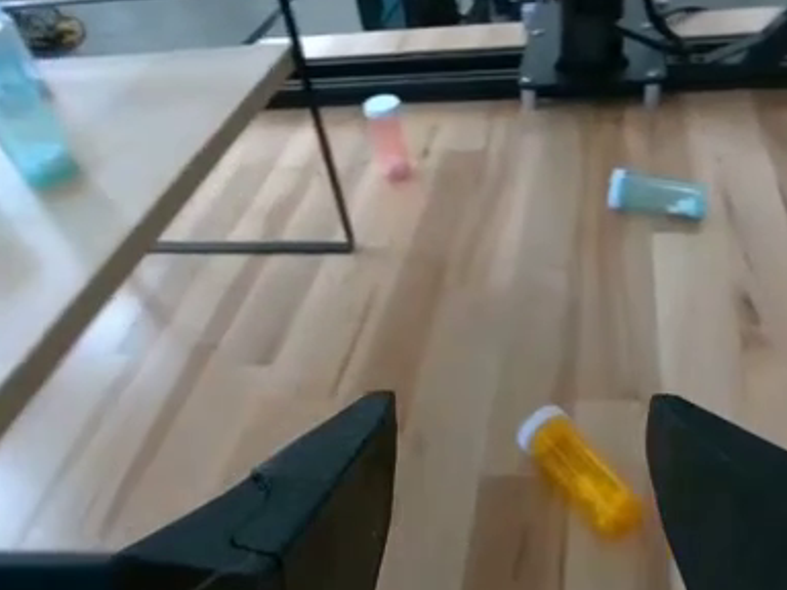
Q1. Tell me if the tool tip is pointed at the orange bottle at [548, 437] with no more than 1.9 inches of miss. Reply YES or NO.
A1. NO

Q2. How far in front of the end effector tip, along its axis, is the orange bottle at [548, 437]? In inches, please.
A2. 6.8

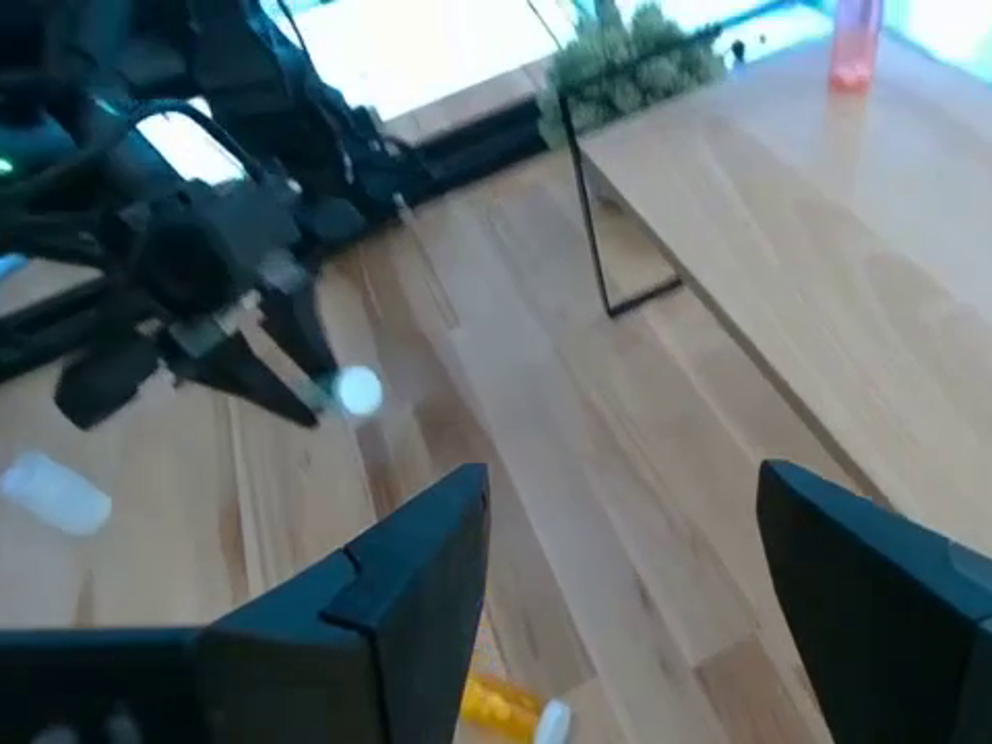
Q3. How far in front of the end effector tip, along its axis, is the orange white-capped bottle at [862, 44]? In inches, please.
A3. 11.5

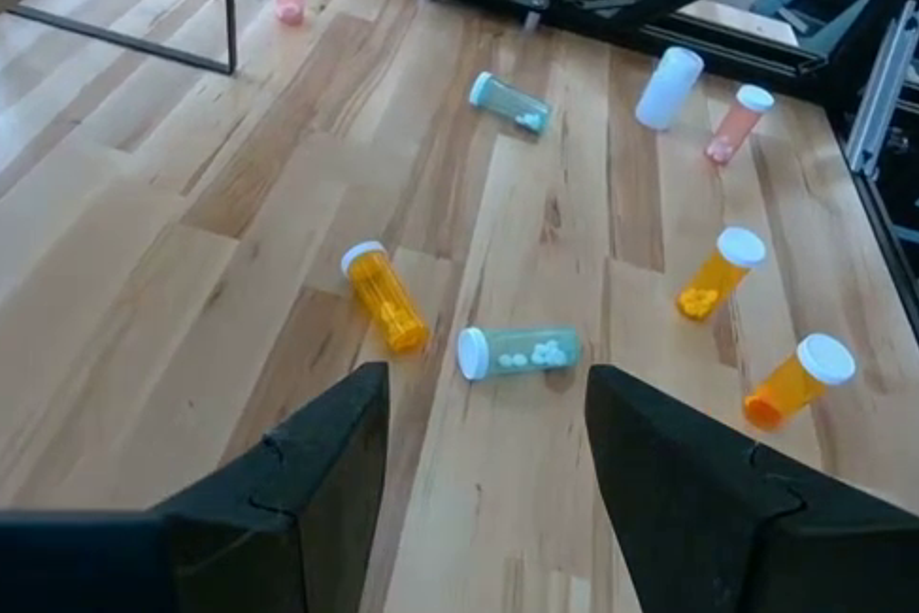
Q4. How far in front of the end effector tip, along its axis, is the orange bottle at [367, 266]? In inches, please.
A4. 9.0

